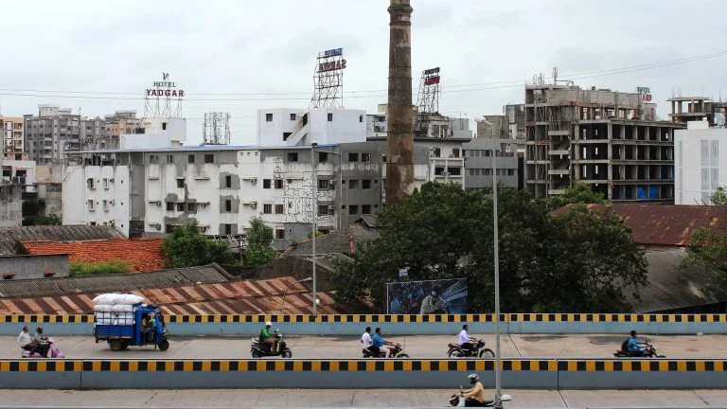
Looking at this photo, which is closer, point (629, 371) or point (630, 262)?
point (629, 371)

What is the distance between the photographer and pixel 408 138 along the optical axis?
221 ft

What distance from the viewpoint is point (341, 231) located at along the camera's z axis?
2596 inches

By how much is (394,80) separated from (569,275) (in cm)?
2786

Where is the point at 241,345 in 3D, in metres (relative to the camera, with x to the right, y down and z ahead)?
(-4.13, 4.77, 34.50)

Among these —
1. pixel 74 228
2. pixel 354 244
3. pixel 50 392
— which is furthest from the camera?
pixel 74 228

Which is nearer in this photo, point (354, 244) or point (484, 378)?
point (484, 378)

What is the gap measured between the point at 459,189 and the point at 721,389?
2095 cm

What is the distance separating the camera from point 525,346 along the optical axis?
34.4 metres

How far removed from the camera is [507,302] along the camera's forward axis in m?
42.6

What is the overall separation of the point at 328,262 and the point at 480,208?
1032 cm

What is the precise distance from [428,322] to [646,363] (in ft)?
32.0

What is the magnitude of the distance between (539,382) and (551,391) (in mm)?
414

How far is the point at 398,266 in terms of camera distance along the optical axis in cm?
4466

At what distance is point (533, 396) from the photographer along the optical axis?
93.4 ft

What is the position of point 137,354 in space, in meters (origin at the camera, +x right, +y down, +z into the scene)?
(-7.06, 4.69, 31.81)

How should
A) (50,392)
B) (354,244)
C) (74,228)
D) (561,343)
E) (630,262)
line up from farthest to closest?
(74,228)
(354,244)
(630,262)
(561,343)
(50,392)

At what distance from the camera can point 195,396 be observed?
28.6m

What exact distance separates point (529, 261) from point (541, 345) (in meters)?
8.51

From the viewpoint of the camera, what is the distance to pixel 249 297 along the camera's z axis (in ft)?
146

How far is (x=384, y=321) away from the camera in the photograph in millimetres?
37094

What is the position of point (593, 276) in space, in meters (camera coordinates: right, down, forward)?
(9.76, 3.08, 43.25)

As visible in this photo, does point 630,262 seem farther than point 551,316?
Yes
